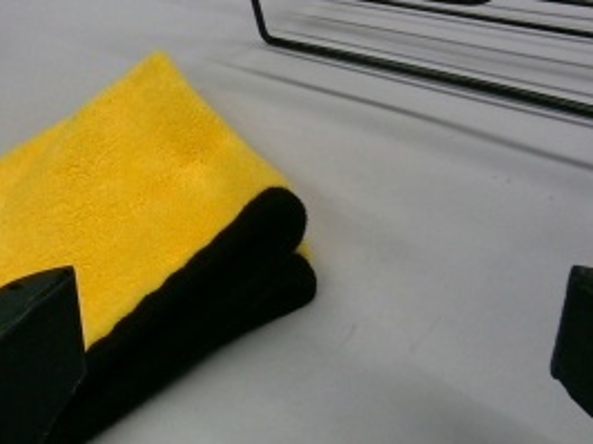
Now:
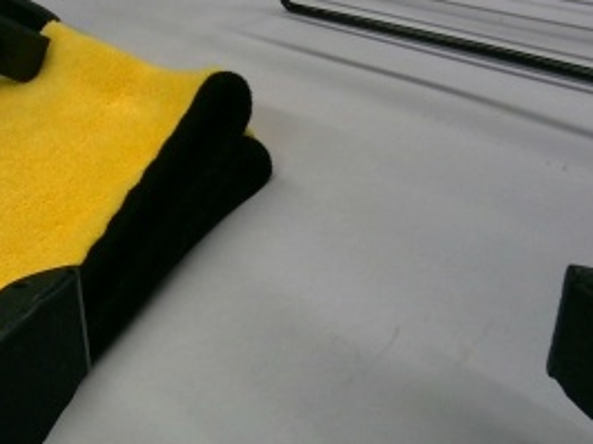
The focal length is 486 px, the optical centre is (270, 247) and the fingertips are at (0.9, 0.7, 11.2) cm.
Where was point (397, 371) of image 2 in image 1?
[353, 363]
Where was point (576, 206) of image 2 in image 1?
[519, 215]
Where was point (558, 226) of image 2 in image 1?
[503, 233]
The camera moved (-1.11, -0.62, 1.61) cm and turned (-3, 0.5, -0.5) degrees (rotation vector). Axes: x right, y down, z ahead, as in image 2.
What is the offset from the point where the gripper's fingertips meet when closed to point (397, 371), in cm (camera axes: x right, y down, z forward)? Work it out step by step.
Match in image 1: (353, 363)
Lens distortion: small
Corrected for the turn = (353, 363) rotated by (3, -0.5, 0.5) degrees = (347, 337)
Parallax in x = 347 - 397 = -50 px
Pixels from centre = 347 - 270 = 77 px
Depth = (focal length * move right - pixels from centre * move ahead) / parallax = (486 * (-1.11) - 77 * 1.61) / (-50) = (-539.46 - 123.97) / (-50) = -663.43 / (-50) = 13.3 cm
Right of the camera = (x - centre x) * depth / focal length = (397 - 270) * 13.3 / 486 = 3.5 cm
Down from the camera = (y - centre y) * depth / focal length = (371 - 247) * 13.3 / 486 = 3.4 cm
From the fingertips = (right, down, depth) - fingertips = (3.5, 3.4, 13.3) - (0.9, 0.7, 11.2) = (2.6, 2.7, 2.1) cm
Would the fingertips close on that exact spot? no
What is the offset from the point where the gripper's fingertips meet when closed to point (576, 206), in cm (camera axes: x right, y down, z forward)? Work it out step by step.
Match in image 1: (519, 215)
Lens distortion: small
Corrected for the turn = (519, 215) rotated by (3, -0.5, 0.5) degrees = (515, 192)
Parallax in x = 515 - 576 = -61 px
Pixels from centre = 515 - 270 = 245 px
Depth = (focal length * move right - pixels from centre * move ahead) / parallax = (486 * (-1.11) - 245 * 1.61) / (-61) = (-539.46 - 394.45) / (-61) = -933.91 / (-61) = 15.3 cm
Right of the camera = (x - centre x) * depth / focal length = (576 - 270) * 15.3 / 486 = 9.6 cm
Down from the camera = (y - centre y) * depth / focal length = (206 - 247) * 15.3 / 486 = -1.3 cm
From the fingertips = (right, down, depth) - fingertips = (9.6, -1.3, 15.3) - (0.9, 0.7, 11.2) = (8.7, -2.0, 4.1) cm
Would the fingertips close on that exact spot? no
